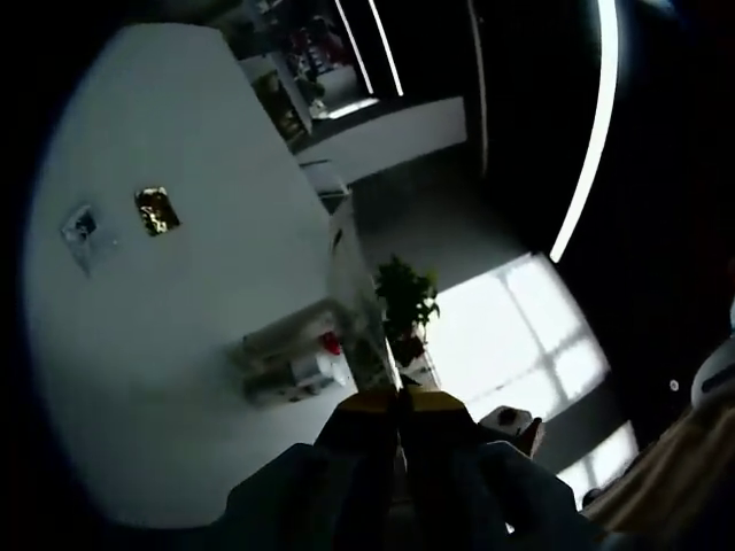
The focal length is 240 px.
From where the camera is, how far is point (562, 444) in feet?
5.002

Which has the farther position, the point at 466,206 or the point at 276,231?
the point at 466,206

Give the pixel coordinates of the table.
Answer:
(172, 103)

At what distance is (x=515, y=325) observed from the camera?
7.319ft

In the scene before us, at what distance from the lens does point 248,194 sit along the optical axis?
0.443m

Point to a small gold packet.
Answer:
(157,209)

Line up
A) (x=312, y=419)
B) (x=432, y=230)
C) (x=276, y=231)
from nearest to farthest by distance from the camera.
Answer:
(x=312, y=419) → (x=276, y=231) → (x=432, y=230)

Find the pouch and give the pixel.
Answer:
(365, 304)

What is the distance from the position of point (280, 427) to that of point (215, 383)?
0.390 feet

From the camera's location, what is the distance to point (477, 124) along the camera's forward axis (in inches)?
94.51

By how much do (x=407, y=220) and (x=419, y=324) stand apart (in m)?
2.104

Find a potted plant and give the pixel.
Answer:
(404,304)

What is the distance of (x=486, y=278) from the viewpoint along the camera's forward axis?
8.270 ft

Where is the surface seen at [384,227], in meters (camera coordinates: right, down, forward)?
(-0.094, -0.684, 3.006)

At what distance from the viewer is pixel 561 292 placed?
2.238 m

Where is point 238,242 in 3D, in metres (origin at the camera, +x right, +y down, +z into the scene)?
(-0.266, -0.069, 0.357)

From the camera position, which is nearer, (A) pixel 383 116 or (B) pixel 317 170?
(B) pixel 317 170

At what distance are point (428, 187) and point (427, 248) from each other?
99.0 centimetres

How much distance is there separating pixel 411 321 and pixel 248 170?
874 millimetres

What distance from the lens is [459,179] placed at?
3.146 m

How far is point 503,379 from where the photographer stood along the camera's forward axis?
2030mm
